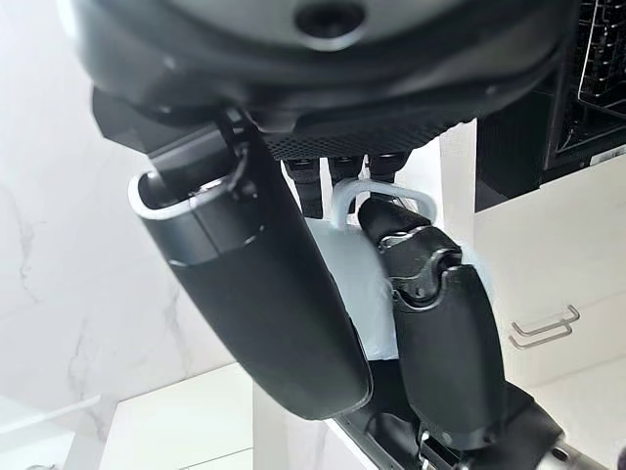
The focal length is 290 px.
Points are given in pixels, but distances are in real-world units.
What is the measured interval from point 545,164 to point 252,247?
18.85 inches

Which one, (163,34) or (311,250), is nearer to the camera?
(163,34)

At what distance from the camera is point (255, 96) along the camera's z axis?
5.5cm

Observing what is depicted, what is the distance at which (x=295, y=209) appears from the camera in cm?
7.6

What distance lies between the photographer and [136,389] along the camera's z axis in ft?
3.404

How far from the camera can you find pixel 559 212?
1.473ft

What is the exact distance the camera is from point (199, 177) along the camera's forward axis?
0.062m

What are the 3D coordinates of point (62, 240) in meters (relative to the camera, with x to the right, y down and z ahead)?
(-0.612, -0.011, 0.727)

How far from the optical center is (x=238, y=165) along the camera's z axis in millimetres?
63

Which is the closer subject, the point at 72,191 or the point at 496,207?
the point at 496,207

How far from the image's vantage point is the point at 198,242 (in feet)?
0.214

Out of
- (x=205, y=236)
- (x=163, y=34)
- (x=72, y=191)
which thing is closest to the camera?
(x=163, y=34)

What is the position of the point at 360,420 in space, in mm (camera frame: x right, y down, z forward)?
(27, 95, 160)

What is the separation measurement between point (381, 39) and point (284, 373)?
0.264 ft

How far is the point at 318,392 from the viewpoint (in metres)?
0.088

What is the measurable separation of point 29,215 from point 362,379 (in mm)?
904

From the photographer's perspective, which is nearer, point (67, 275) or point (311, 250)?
point (311, 250)

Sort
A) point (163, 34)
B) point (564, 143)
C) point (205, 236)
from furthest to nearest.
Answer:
point (564, 143) → point (205, 236) → point (163, 34)

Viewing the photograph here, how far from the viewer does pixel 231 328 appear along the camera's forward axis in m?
0.076

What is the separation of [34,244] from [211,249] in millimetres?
931

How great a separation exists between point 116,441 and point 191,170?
1.209m

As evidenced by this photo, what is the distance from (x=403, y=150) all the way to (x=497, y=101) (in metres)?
0.029

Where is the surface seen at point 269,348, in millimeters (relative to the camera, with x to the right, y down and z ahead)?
(-11, 28, 79)
